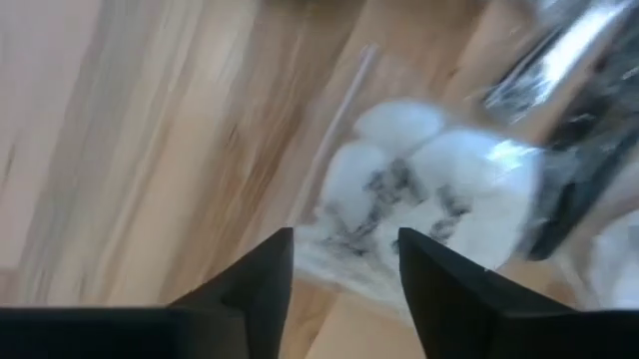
Question: What distance is point (x=597, y=236) from the camera at?
Answer: 0.14 meters.

Question: I'd like the distance from the camera to point (x=54, y=293).
Answer: 0.14 meters.

Question: Give me the range from the camera to point (x=509, y=76).
Answer: 0.12 meters.

